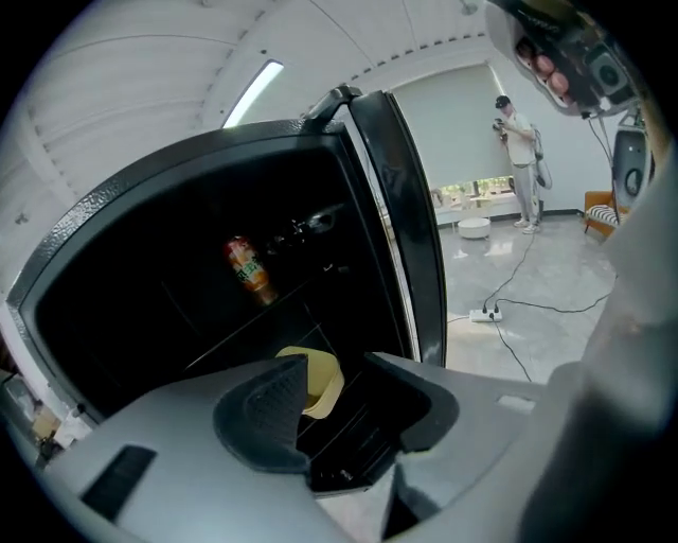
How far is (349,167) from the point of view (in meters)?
0.146

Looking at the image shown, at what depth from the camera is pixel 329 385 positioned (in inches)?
8.89

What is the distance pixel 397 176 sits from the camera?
0.139m

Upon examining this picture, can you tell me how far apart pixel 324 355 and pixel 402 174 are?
308mm

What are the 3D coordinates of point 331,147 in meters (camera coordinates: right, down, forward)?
(-0.008, -0.125, 0.135)

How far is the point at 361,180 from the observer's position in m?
0.151

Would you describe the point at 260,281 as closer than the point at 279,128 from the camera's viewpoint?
No

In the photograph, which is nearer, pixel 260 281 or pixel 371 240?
pixel 371 240

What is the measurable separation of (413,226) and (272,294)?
0.937 feet

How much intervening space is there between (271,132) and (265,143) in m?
0.012

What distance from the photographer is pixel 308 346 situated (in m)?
0.441

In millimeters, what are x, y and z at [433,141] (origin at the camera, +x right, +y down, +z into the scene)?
(1598, -2242, 2016)

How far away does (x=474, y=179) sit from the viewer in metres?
2.003

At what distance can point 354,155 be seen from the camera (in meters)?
0.140

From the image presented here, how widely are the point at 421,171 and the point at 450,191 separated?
316.0 cm

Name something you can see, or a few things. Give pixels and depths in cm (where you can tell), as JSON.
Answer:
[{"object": "yellow container", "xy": [321, 381]}, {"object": "can", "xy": [245, 267], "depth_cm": 27.9}]

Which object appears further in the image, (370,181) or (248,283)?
(248,283)

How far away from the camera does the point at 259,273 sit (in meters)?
0.295
